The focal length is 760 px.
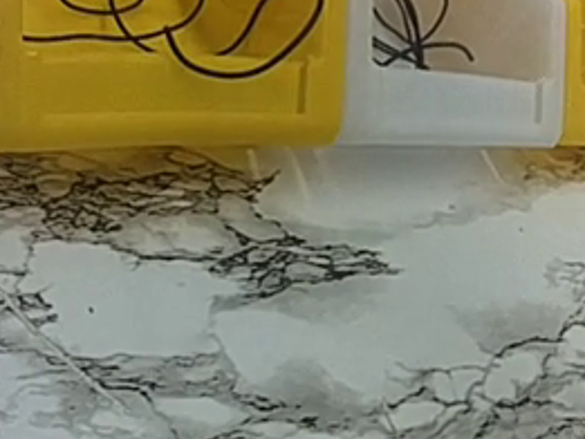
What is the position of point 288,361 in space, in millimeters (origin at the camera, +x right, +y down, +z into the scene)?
(-2, 42, 221)

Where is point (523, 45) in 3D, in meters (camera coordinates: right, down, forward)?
(0.103, -0.080, 0.327)

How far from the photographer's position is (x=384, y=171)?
309 mm

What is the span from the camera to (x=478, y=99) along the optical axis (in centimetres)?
29.8

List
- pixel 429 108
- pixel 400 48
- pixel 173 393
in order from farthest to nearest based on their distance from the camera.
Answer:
pixel 400 48
pixel 429 108
pixel 173 393

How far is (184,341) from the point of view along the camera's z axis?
213 millimetres

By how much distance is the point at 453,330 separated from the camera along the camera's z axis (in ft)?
0.84

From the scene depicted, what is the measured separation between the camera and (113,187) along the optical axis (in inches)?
9.72

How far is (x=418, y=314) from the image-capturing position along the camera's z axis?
25.5 centimetres

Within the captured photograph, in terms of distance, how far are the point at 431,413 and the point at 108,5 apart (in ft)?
0.71

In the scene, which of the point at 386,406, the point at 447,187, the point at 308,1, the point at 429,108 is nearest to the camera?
the point at 386,406

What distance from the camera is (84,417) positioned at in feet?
0.61

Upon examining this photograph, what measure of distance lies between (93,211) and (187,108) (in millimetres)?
44

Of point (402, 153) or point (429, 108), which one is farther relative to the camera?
point (402, 153)

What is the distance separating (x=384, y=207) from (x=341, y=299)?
0.06 metres

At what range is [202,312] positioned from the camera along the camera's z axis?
224 millimetres

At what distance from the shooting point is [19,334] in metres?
0.20

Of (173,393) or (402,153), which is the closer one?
(173,393)

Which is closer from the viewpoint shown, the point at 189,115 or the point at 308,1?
the point at 189,115

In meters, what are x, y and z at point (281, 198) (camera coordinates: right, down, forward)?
(-0.004, -0.008, 0.273)

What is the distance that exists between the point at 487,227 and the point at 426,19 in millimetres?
129

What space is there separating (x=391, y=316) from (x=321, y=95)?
78 millimetres

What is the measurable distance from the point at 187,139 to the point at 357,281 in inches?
2.93
